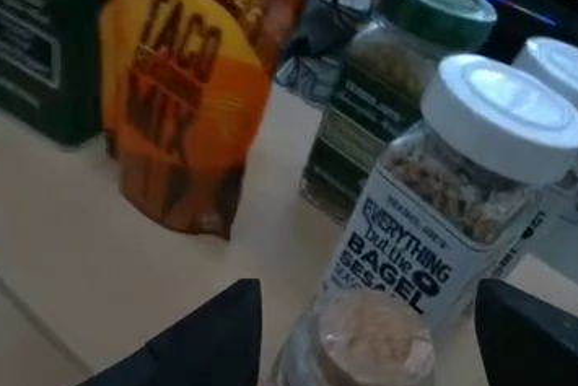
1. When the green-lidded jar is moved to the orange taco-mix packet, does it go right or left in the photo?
left
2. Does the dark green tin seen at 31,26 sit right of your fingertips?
no
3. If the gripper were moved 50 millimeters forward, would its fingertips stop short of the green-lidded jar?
yes
